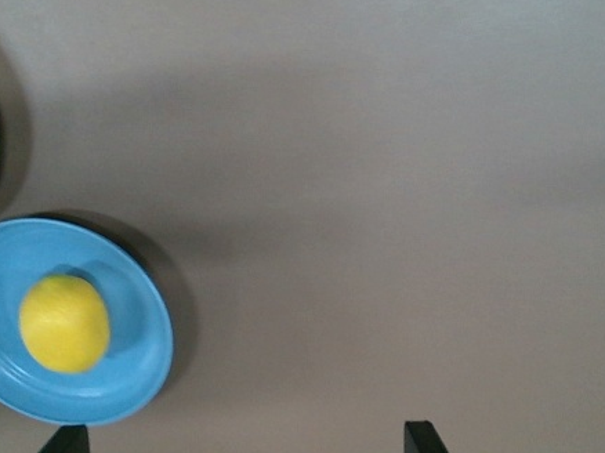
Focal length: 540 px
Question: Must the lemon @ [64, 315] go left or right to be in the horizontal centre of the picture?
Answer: right

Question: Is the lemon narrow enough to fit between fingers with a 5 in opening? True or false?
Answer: True.

